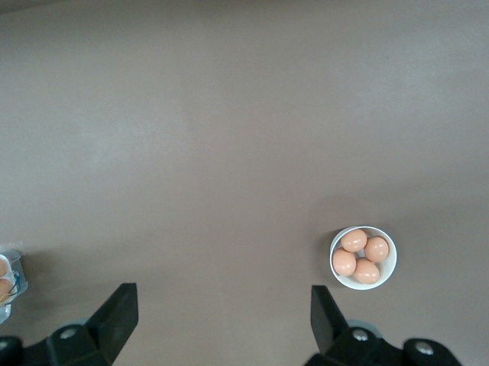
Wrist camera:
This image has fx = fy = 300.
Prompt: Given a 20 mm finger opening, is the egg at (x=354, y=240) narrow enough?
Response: nope

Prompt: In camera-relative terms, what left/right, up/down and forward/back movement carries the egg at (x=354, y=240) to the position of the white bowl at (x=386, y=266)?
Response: 66 mm right, then 51 mm down, then 20 mm forward

